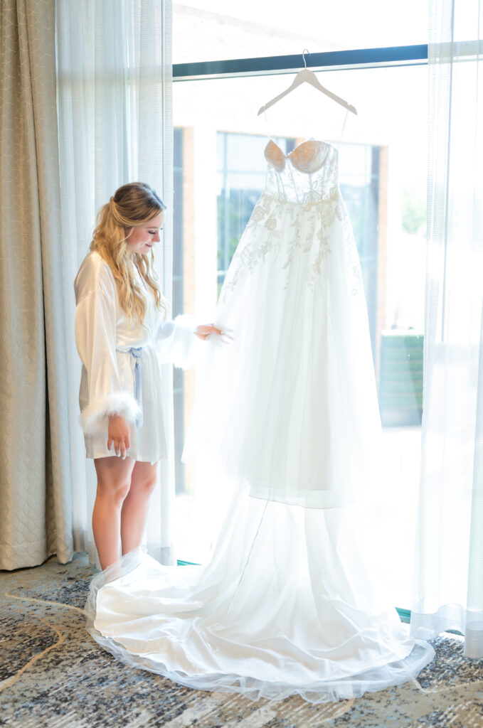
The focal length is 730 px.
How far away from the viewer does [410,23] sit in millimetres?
2547

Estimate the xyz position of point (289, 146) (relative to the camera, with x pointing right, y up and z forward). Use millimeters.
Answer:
(190, 866, 2918)

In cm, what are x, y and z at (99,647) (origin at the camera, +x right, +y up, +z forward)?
(-47, -94, 242)

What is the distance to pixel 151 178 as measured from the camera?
284 cm

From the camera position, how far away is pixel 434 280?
7.71 ft

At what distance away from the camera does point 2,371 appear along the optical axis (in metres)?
3.08

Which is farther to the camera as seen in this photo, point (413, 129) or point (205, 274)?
point (205, 274)

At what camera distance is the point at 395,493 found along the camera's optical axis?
2.80 m

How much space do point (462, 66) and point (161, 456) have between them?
167 cm

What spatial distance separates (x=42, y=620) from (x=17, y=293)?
130cm

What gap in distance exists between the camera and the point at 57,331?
3.08 metres

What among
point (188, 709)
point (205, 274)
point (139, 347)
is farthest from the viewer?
point (205, 274)

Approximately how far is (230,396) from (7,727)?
3.87ft

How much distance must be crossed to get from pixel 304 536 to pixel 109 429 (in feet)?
2.43

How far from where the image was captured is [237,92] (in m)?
2.99

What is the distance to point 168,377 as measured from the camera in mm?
2914

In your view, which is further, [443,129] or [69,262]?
[69,262]

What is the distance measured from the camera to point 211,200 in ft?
10.3

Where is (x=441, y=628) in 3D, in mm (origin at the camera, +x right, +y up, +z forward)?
(675, -892, 2473)

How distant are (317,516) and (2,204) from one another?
180cm

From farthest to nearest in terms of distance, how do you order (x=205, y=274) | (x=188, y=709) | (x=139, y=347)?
(x=205, y=274)
(x=139, y=347)
(x=188, y=709)

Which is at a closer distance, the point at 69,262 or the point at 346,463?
the point at 346,463

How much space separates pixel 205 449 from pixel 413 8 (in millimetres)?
1680
